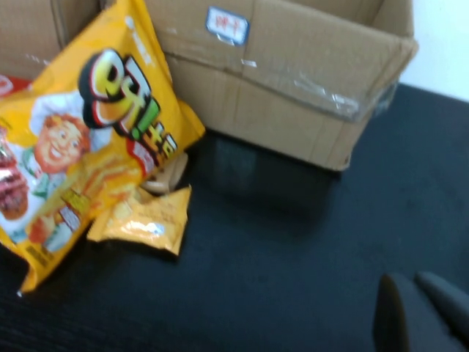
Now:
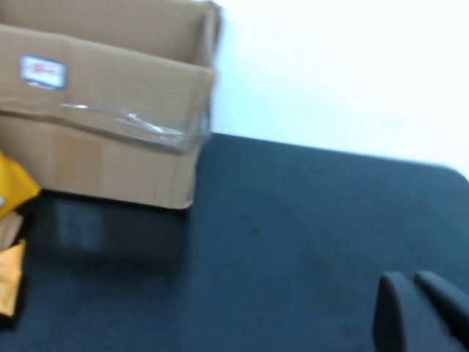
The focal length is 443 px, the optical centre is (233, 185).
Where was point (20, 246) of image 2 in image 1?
[188, 193]
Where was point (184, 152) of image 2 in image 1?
[355, 122]
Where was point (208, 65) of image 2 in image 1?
[407, 36]
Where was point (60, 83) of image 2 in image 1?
[241, 39]
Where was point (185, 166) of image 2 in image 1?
[351, 133]
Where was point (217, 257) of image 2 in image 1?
[366, 231]
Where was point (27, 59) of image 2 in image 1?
[214, 11]
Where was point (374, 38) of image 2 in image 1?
out of view
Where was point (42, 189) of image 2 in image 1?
[206, 129]
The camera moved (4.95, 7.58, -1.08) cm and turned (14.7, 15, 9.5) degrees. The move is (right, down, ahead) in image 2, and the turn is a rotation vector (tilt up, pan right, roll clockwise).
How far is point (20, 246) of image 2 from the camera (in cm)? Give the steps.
Match in image 1: (188, 193)
Lens distortion: small
Without the rotation = (188, 193) rotated by (-14.7, -15, -9.5) degrees = (72, 333)
Shift in y = 333 - 246 = 87 px
Pixels from centre = 333 - 185 = 148 px
Depth = (focal length * move down - pixels from centre * move ahead) / shift = (443 * 7.58 - 148 * (-1.08)) / 87 = (3357.94 - (-159.84)) / 87 = 3517.78 / 87 = 40.4 cm
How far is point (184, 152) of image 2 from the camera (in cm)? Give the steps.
Match in image 1: (355, 122)
Lens distortion: small
Without the rotation = (355, 122) rotated by (-14.7, -15, -9.5) degrees = (233, 228)
Shift in y = 228 - 152 = 76 px
Pixels from centre = 228 - 185 = 43 px
Depth = (focal length * move down - pixels from centre * move ahead) / shift = (443 * 7.58 - 43 * (-1.08)) / 76 = (3357.94 - (-46.44)) / 76 = 3404.38 / 76 = 44.8 cm
